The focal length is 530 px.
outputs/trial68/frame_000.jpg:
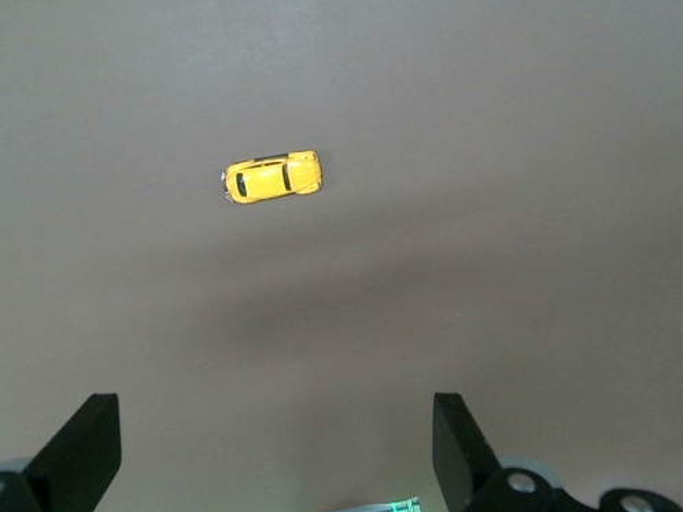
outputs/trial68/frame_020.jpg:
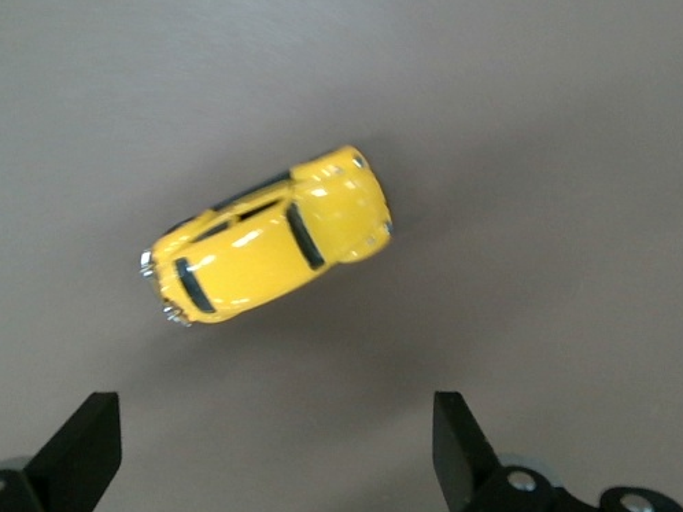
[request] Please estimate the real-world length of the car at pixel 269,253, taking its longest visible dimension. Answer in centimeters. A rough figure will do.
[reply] roughly 11 centimeters
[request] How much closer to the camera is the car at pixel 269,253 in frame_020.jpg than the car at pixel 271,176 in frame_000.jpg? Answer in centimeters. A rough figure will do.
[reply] 36 centimeters
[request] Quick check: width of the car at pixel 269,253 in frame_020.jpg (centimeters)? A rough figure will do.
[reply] roughly 5 centimeters
